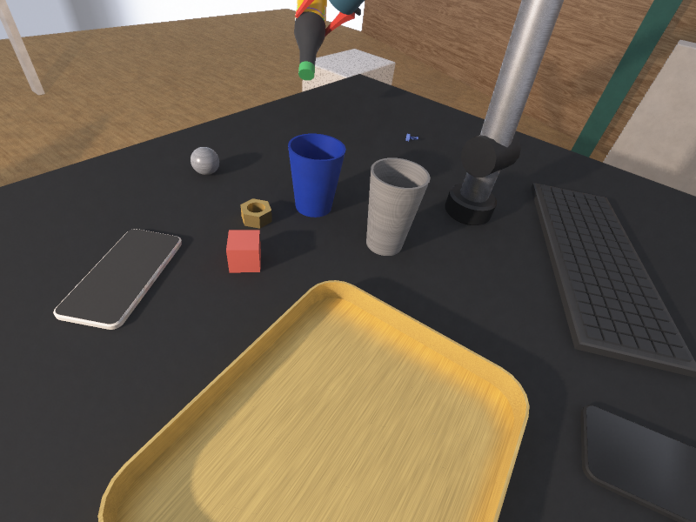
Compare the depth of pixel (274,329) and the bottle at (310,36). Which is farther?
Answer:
bottle at (310,36)
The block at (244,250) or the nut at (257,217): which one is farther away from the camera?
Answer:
nut
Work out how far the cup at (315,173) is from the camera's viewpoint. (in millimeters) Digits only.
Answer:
498
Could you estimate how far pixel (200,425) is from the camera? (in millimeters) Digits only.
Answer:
324
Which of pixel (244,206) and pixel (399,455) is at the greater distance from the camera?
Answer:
pixel (244,206)
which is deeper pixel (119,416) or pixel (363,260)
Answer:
pixel (363,260)
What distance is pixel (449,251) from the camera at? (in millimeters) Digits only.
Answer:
535
